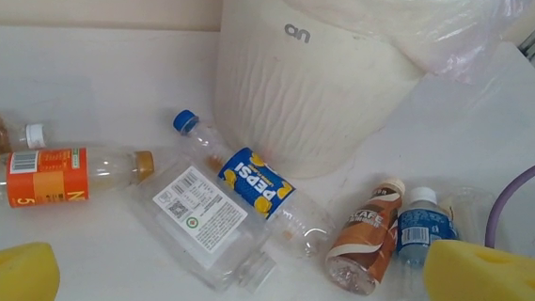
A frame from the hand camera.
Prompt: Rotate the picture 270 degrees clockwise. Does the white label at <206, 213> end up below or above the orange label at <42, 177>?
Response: Above

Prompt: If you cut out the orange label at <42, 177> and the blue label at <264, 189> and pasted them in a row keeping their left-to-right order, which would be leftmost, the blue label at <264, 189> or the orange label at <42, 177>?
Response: The orange label

